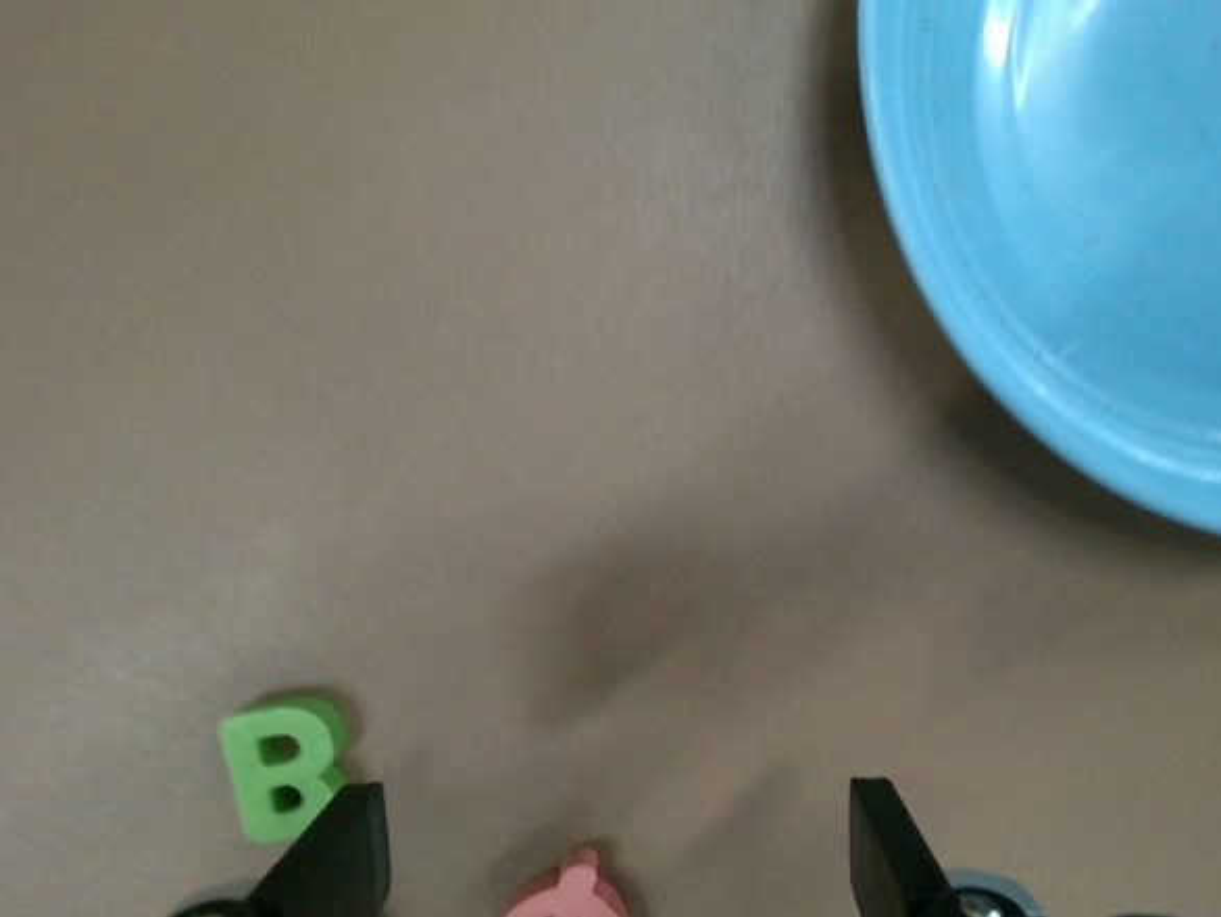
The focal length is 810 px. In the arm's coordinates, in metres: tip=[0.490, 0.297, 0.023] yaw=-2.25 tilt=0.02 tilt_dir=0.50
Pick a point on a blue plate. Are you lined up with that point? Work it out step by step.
Blue plate: pixel (1105, 167)
Where the gripper would land: (626, 743)
Offset right in the picture ≈ 0.104 m
Offset up in the picture ≈ 0.129 m
Picture right, in the arm's axes = (cos(yaw), sin(yaw)) = (cos(-2.25), sin(-2.25)) = (-0.628, -0.778)
Picture up, in the arm's axes = (-sin(yaw), cos(yaw)) = (0.778, -0.628)
Move = offset right · picture right + offset up · picture up = 0.104 · (-0.628, -0.778) + 0.129 · (0.778, -0.628) = (0.035, -0.162) m
Target = tip + move = (0.490, 0.297) + (0.035, -0.162) = (0.525, 0.135) m
Distance to move = √(0.035² + (-0.162)²) = 0.166 m
Lined up (within 0.02 m)? 0.166 ≥ 0.02, so no
